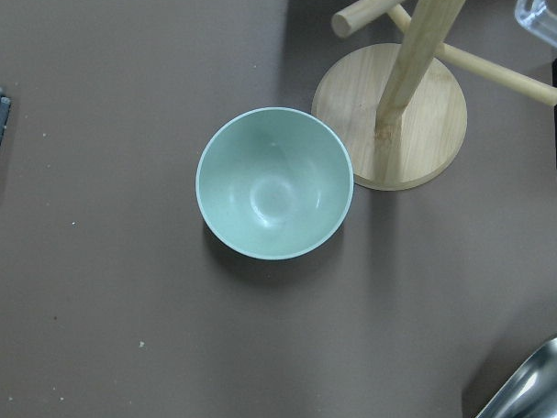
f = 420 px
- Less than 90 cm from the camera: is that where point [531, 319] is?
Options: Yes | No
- Yes
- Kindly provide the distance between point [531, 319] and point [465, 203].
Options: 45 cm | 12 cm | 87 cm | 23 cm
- 12 cm
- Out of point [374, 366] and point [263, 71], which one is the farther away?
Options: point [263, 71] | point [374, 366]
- point [263, 71]
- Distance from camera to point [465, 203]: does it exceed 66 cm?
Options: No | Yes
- No
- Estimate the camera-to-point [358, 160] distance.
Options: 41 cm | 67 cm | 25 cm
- 41 cm
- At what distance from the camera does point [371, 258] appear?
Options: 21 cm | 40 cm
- 40 cm
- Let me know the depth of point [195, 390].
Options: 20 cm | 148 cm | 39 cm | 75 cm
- 39 cm
